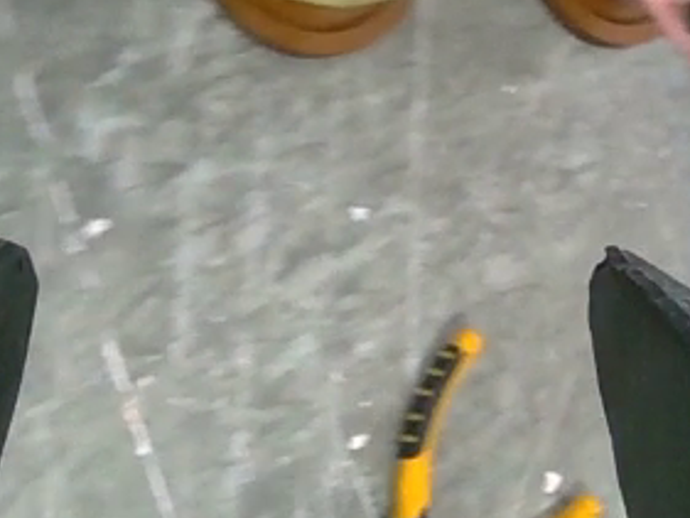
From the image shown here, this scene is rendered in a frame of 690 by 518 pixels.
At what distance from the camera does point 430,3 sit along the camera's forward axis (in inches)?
18.30

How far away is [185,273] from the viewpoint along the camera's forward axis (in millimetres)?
413

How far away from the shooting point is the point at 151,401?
408 millimetres

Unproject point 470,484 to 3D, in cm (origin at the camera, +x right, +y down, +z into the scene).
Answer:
(5.5, 9.8, 48.1)

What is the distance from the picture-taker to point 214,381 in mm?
420

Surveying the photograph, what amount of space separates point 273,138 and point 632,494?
1.028 ft

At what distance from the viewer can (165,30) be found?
15.95 inches

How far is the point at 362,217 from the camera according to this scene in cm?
45.1

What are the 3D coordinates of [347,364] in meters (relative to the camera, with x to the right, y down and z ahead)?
(0.001, 0.043, 0.449)

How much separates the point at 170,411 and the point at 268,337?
0.159ft

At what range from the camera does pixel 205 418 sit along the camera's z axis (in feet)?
1.376

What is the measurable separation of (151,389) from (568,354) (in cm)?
20.4

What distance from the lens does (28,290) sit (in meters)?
0.150

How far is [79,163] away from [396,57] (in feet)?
0.481

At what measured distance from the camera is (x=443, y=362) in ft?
1.510

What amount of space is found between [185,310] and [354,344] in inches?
3.03

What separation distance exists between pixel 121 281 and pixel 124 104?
6.6cm

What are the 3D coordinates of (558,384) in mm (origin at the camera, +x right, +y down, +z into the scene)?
(100, 57, 505)
